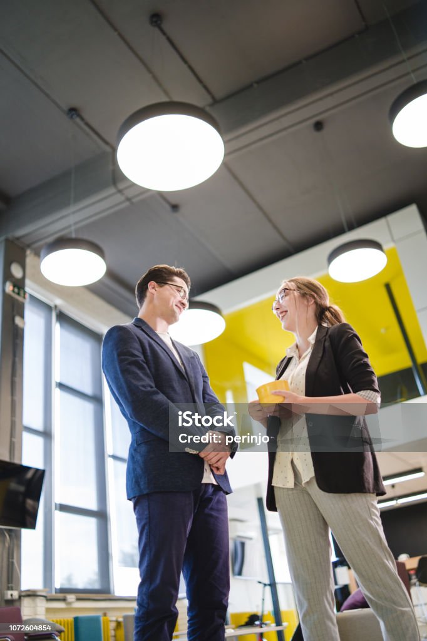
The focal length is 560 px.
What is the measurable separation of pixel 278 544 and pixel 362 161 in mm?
6386

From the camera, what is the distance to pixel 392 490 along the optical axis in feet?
23.2

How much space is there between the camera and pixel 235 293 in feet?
21.0

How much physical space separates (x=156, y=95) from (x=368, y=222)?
2.83 m

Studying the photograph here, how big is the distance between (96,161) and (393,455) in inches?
149

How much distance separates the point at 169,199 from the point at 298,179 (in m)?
1.26

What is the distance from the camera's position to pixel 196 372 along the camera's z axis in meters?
1.72

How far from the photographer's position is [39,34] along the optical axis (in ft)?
12.6

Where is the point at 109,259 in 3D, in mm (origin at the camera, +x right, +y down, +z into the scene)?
(-1138, -671, 6129)

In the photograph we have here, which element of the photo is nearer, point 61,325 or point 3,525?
point 3,525

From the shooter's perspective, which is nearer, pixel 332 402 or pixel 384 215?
pixel 332 402

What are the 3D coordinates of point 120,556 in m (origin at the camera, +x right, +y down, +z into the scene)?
(-0.94, 2.39, 5.64)

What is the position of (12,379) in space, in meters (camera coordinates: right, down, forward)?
(-1.68, 0.49, 4.65)

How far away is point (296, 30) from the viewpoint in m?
4.09

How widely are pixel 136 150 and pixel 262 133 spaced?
4.80 feet

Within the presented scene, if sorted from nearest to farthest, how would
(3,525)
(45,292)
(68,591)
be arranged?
(3,525) → (68,591) → (45,292)

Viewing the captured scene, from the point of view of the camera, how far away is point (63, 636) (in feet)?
14.4

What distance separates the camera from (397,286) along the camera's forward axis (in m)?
6.23

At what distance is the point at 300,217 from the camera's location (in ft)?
19.4

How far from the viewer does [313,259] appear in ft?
19.7

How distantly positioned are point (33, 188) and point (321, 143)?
267 centimetres

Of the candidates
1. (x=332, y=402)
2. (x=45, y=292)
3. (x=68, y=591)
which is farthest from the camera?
(x=45, y=292)

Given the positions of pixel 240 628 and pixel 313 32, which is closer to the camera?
pixel 313 32
